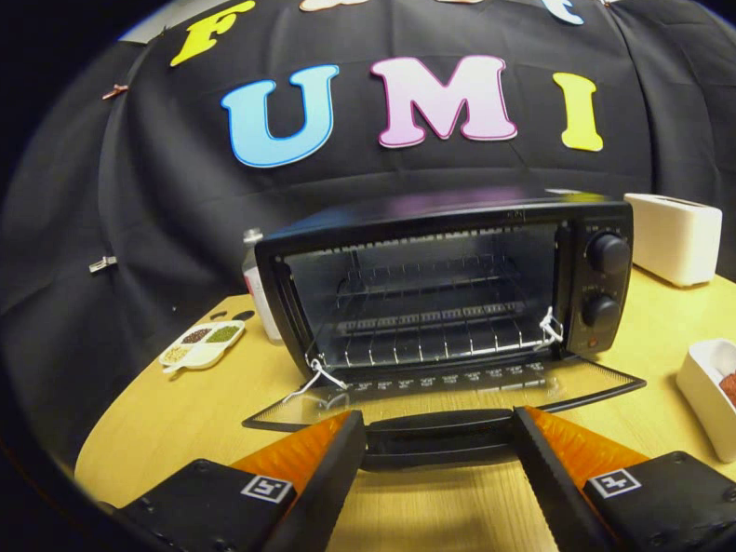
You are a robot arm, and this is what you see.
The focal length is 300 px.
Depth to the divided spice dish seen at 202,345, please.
roughly 466 mm

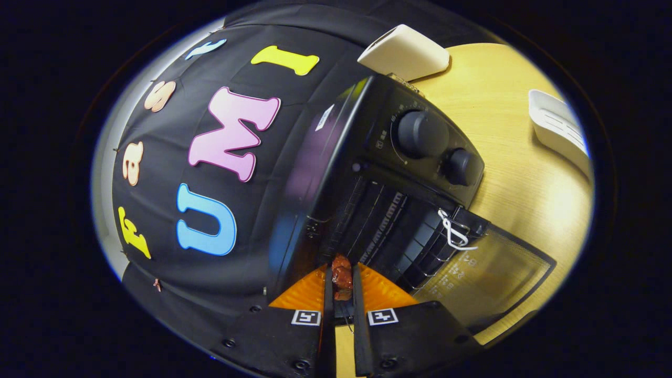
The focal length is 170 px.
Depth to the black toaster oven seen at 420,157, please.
roughly 101 mm

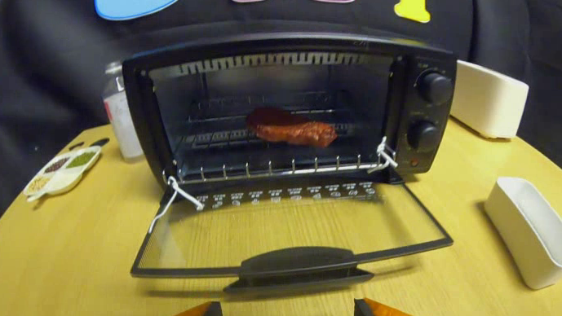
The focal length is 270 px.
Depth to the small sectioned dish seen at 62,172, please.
roughly 368 mm

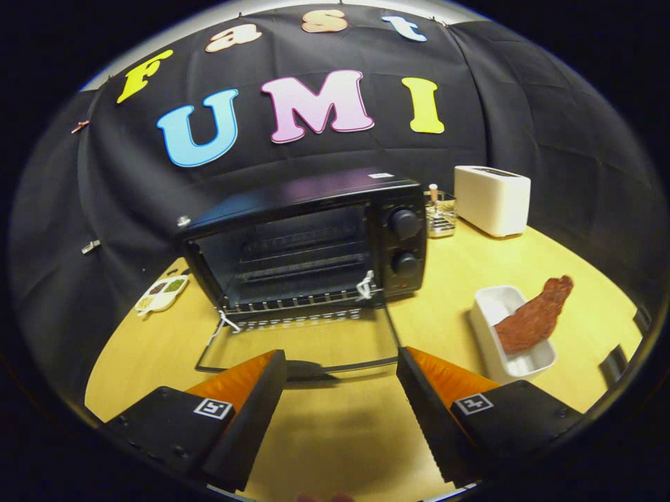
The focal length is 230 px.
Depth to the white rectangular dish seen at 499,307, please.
roughly 253 mm

